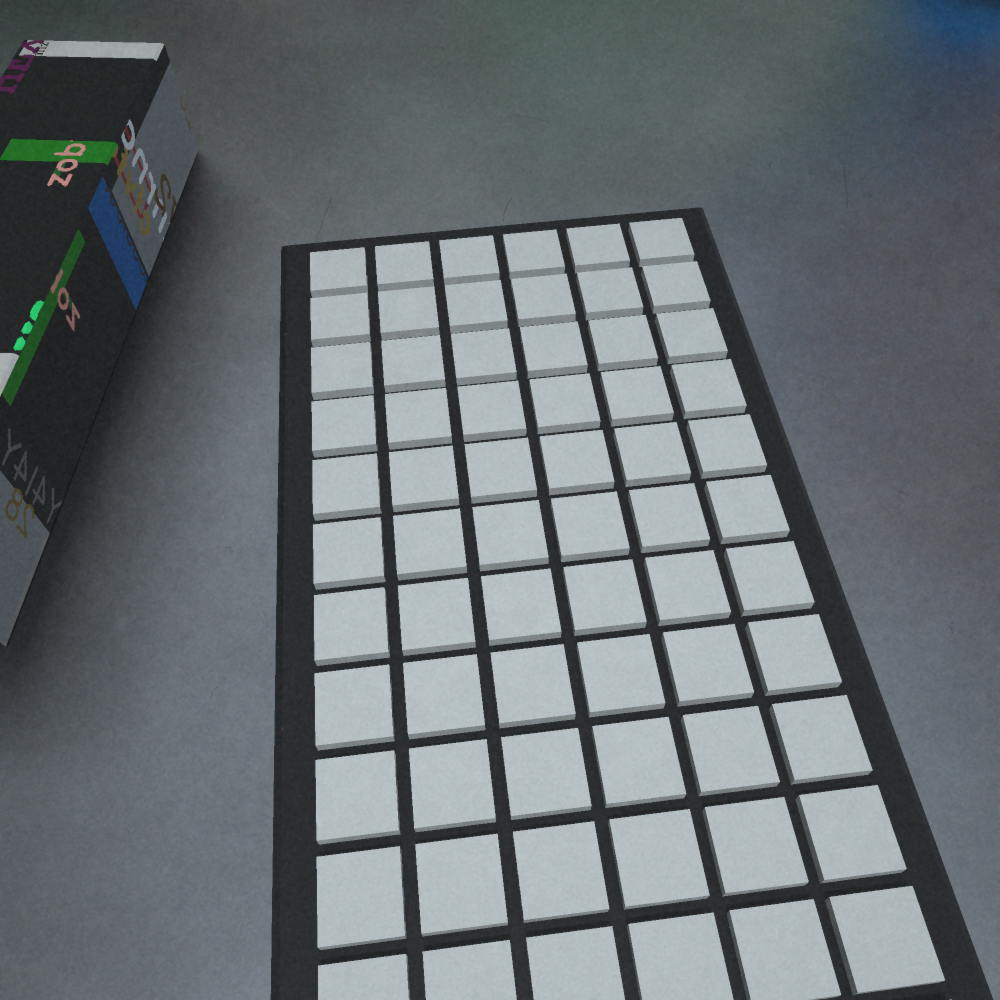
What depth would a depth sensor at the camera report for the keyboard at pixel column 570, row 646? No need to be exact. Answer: 8 inches
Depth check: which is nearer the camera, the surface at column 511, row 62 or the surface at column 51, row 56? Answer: The surface at column 51, row 56
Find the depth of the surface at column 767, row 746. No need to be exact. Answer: 7 inches
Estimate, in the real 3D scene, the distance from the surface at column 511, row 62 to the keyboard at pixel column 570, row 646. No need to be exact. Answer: 10 inches
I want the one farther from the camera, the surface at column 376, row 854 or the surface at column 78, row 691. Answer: The surface at column 78, row 691
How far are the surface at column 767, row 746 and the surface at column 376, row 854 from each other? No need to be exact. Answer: 3 inches
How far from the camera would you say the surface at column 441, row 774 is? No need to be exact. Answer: 7 inches
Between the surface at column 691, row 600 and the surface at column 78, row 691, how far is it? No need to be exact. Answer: 6 inches
